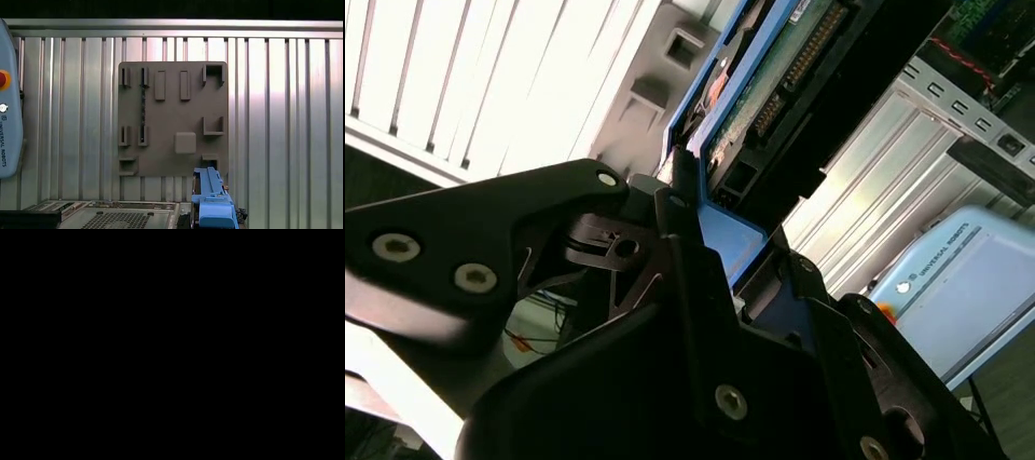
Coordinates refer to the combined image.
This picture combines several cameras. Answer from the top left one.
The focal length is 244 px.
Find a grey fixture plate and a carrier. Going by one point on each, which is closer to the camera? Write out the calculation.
Grey fixture plate: at (172, 118), depth ≈ 45.4 cm
Carrier: at (215, 201), depth ≈ 14.4 cm
Depths: 14.4 < 45.4
Answer: carrier
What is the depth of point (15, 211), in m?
0.333
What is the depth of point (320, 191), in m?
0.465
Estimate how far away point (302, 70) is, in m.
0.470
